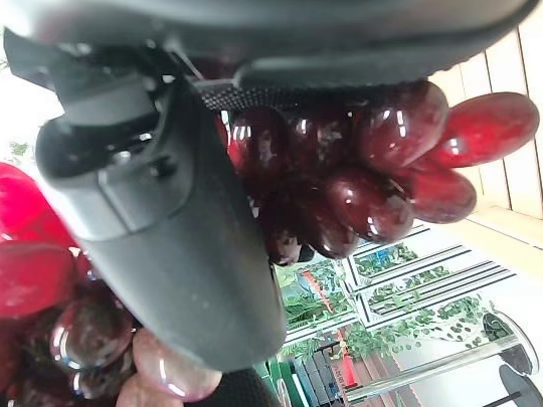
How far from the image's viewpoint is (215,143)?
6.8 centimetres

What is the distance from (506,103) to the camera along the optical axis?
0.102m

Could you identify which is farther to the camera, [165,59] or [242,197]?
[242,197]

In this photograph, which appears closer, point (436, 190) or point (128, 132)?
point (128, 132)

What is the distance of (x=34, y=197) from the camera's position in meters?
0.099

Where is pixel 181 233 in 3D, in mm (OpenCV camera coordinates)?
(-19, 6, 62)

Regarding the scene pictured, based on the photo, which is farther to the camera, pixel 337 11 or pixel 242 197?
pixel 242 197

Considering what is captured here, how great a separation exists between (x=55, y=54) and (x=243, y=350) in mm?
83

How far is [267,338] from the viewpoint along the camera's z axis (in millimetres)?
91

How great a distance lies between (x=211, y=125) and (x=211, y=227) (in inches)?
0.91

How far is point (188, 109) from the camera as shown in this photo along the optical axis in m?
0.061

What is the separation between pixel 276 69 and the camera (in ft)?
0.188

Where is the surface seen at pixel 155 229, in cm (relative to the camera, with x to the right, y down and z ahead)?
(-2.3, 0.5, 5.9)

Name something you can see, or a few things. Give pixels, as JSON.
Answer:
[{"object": "grapes", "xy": [366, 183]}]

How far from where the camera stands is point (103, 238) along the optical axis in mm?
59

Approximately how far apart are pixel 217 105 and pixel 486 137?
0.274 feet

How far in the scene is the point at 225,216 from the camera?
0.069 metres

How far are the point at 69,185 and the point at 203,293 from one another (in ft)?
0.121
